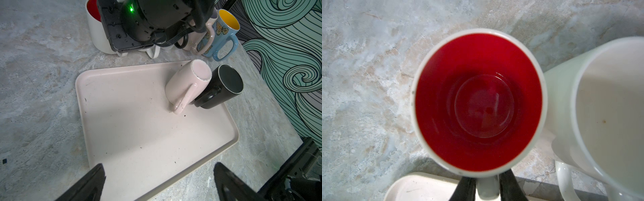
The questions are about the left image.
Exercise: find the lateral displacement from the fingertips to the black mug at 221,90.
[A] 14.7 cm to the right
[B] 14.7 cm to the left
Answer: [A]
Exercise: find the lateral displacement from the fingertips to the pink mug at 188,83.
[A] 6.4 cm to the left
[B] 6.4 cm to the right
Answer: [B]
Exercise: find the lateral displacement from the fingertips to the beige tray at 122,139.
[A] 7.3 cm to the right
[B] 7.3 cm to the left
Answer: [B]
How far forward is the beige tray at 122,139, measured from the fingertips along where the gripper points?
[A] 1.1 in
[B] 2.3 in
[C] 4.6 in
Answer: [C]
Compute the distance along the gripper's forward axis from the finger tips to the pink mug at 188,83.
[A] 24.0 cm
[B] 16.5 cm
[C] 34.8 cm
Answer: [B]
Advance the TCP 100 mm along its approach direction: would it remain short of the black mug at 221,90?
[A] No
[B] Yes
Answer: [B]
